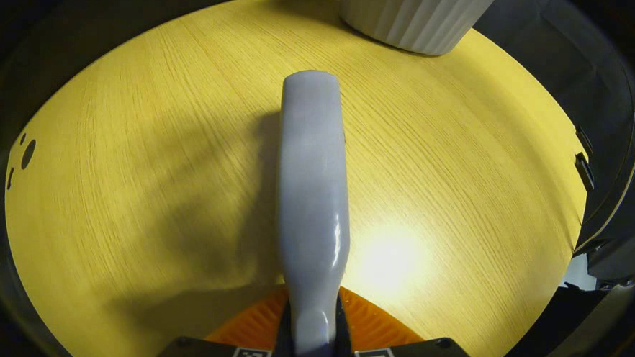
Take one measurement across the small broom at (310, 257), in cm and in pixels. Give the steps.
Actual size ≈ 3.2 cm
Edges: (282, 258), (347, 256)
Size in the image = √((347 - 282)² + (258 - 256)²) = 65 px
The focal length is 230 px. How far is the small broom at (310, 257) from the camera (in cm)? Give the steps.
Distance from the camera = focal length · actual size / size in the image = 230 · 3.2 / 65 = 11.3 cm
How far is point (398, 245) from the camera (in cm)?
17.7
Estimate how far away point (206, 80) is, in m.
0.205
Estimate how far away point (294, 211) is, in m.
0.111
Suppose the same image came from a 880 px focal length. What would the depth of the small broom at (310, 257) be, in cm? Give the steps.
Distance from the camera = focal length · actual size / size in the image = 880 · 3.2 / 65 = 43.3 cm
